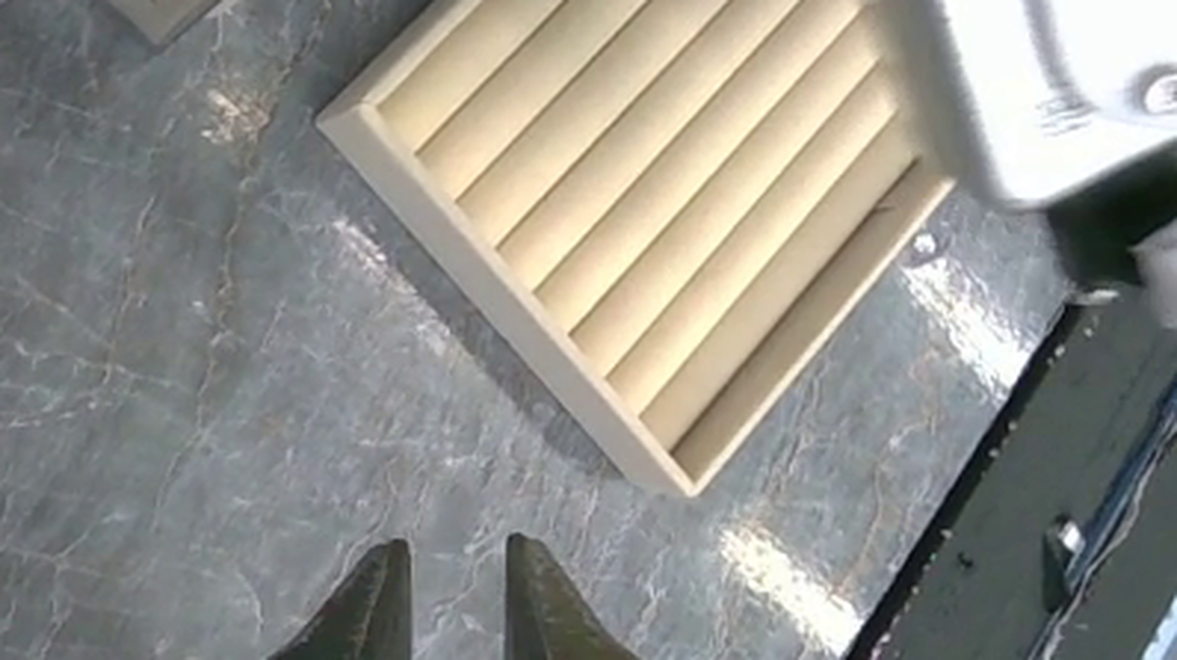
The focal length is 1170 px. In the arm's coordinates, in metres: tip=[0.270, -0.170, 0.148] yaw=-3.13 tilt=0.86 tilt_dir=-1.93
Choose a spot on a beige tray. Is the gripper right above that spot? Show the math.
Beige tray: pixel (637, 131)
Where the gripper would land: (233, 442)
Gap right in the picture ≈ 0.105 m
Gap up in the picture ≈ 0.077 m
Picture right, in the arm's axes = (cos(yaw), sin(yaw)) = (cos(-3.13), sin(-3.13)) = (-1.000, -0.012)
Picture up, in the arm's axes = (-sin(yaw), cos(yaw)) = (0.012, -1.000)
Move = gap right · picture right + gap up · picture up = 0.105 · (-1.000, -0.012) + 0.077 · (0.012, -1.000) = (-0.104, -0.078) m
Goal = tip + move = (0.270, -0.170) + (-0.104, -0.078) = (0.166, -0.248) m
Distance to move = √((-0.104)² + (-0.078)²) = 0.130 m
Lined up (within 0.02 m)? 0.130 ≥ 0.02, so no
